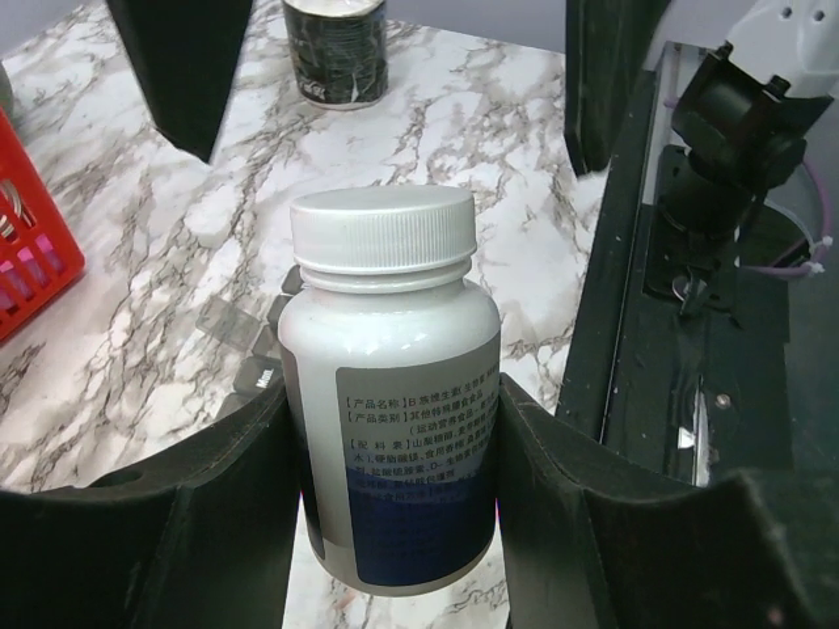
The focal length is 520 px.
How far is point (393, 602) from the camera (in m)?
0.29
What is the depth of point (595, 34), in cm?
7.6
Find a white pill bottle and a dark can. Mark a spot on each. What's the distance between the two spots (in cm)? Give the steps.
White pill bottle: at (391, 395), depth ≈ 9.7 cm
Dark can: at (337, 50), depth ≈ 49.6 cm
Offset in the image plane ≈ 28.7 cm
Depth offset = 49.6 - 9.7 = 39.9 cm
Total distance = √(offset in the image plane² + depth offset²) = √(28.7² + 39.9²) = 49.1 cm
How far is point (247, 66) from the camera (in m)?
0.60
